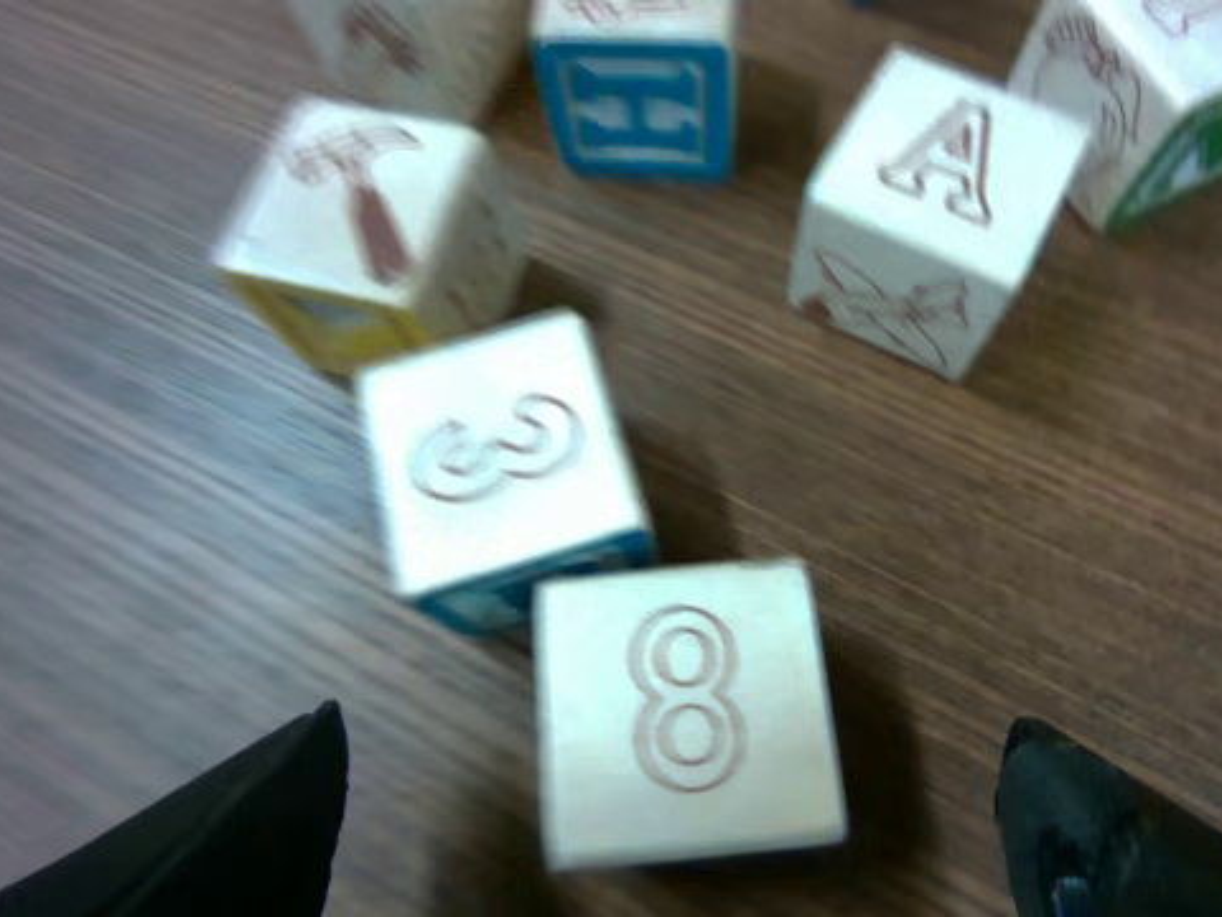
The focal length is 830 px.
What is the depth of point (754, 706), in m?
0.089
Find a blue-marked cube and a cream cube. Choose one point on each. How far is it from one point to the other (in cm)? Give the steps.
Blue-marked cube: pixel (632, 54), depth: about 12.7 cm
Cream cube: pixel (688, 747), depth: about 8.9 cm
Gap in the image plane: about 9.3 cm
Depth gap = 12.7 - 8.9 = 3.8 cm
Total distance = sqrt(gap in the image plane^2 + depth gap^2) = sqrt(9.3^2 + 3.8^2) = 10.0 cm
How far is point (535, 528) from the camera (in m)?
0.098
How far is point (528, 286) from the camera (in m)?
0.145
